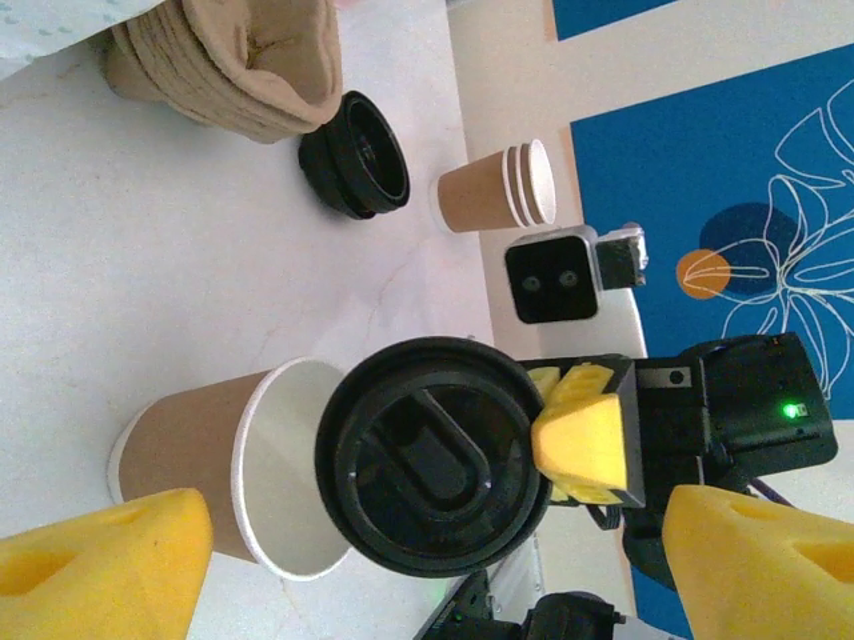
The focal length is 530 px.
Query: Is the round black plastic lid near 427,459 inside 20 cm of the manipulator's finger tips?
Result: yes
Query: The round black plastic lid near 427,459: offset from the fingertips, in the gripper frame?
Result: 0.2 cm left, 4.8 cm down, 7.1 cm forward
